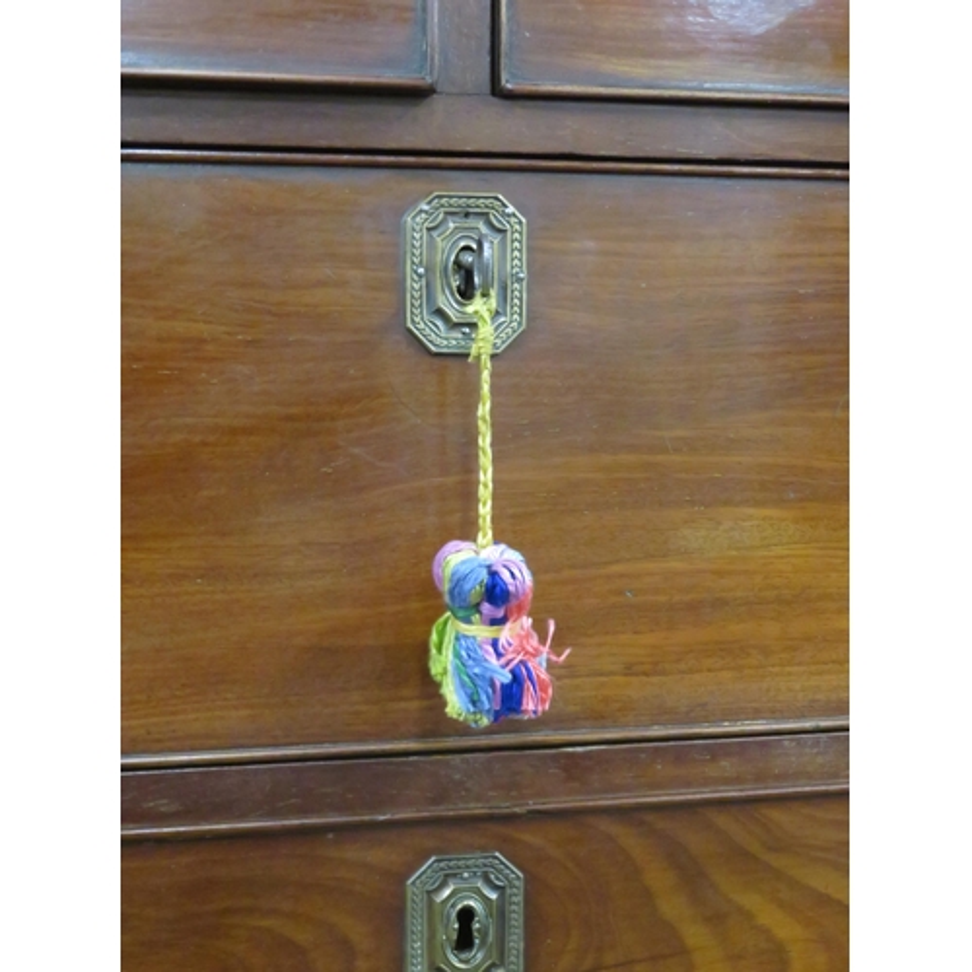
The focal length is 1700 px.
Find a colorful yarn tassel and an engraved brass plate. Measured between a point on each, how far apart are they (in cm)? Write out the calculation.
Colorful yarn tassel: at (488, 599), depth ~ 66.6 cm
Engraved brass plate: at (450, 267), depth ~ 70.4 cm
Offset in the image plane ~ 13.6 cm
Depth offset = 70.4 - 66.6 = 3.8 cm
Total distance = sqrt(offset in the image plane**2 + depth offset**2) = sqrt(13.6**2 + 3.8**2) = 14.1 cm
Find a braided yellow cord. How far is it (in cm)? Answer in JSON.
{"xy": [485, 411], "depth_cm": 68.5}
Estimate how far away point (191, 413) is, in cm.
69.1
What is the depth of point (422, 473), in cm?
70.7
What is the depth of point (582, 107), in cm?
71.1
